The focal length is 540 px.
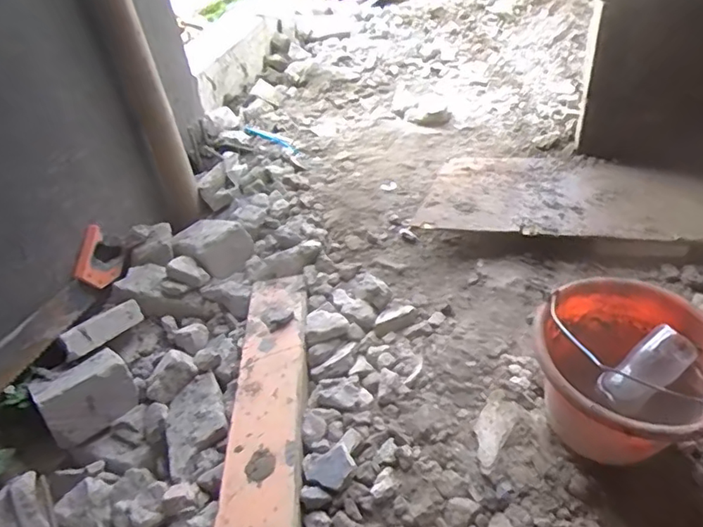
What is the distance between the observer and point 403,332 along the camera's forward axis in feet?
3.189

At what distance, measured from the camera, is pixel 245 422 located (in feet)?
2.827

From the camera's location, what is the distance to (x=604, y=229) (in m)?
1.007

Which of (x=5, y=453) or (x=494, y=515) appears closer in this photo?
(x=494, y=515)

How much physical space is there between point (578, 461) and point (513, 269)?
38.4 centimetres

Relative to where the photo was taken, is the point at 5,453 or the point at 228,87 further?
the point at 228,87

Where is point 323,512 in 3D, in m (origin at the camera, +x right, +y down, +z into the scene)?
(-0.039, 0.347, 0.758)

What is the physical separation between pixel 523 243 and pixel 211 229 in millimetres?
667

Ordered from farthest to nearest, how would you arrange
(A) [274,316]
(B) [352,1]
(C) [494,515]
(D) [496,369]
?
(B) [352,1], (A) [274,316], (D) [496,369], (C) [494,515]

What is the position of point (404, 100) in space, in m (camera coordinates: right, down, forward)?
(0.156, -0.473, 1.568)

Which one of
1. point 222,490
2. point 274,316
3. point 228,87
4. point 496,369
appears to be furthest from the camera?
point 228,87

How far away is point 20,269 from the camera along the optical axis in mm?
954

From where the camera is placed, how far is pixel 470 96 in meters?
1.549

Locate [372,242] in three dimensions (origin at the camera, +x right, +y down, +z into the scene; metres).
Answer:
(0.045, -0.045, 1.149)

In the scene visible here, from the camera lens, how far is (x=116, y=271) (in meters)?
1.128

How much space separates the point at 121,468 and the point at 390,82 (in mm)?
1266

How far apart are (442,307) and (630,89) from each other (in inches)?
23.86

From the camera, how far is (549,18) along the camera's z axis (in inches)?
62.03

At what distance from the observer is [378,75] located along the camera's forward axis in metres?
1.679

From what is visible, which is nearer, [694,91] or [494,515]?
[494,515]

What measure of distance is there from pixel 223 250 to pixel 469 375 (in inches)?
22.51

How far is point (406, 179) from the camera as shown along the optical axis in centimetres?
129.5

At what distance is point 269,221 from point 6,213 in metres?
0.491
